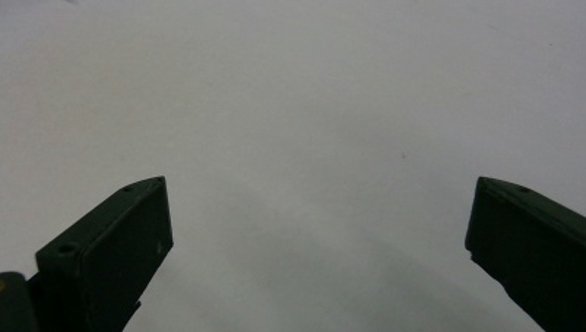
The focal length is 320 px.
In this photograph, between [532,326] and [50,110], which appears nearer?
[532,326]

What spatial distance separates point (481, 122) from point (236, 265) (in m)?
0.144

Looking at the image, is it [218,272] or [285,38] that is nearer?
[218,272]

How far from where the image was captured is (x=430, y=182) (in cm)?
14.7

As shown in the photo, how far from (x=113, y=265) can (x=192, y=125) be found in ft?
0.374

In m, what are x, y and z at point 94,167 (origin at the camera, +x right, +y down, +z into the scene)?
(-0.097, 0.001, 0.152)

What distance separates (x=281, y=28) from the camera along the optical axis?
217mm

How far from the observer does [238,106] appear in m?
0.175

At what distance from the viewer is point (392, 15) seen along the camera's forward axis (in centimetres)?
22.6

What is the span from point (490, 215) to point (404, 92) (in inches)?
4.50

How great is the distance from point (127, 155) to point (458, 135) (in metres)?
0.167

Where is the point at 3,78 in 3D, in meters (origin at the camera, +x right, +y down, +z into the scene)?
(-0.175, -0.053, 0.189)

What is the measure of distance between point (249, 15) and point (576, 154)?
0.692 ft

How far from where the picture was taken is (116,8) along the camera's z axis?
0.769 ft

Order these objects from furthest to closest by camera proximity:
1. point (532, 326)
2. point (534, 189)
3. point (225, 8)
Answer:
point (225, 8) > point (534, 189) > point (532, 326)

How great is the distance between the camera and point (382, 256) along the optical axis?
0.418 ft

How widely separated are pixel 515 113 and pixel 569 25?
0.106 metres

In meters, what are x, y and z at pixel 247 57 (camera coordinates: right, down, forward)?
(-0.029, -0.068, 0.199)

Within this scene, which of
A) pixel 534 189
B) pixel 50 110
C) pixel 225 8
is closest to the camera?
pixel 534 189

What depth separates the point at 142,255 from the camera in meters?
0.073

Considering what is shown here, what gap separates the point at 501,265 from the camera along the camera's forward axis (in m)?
0.079

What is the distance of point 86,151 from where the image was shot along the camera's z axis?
0.157 metres
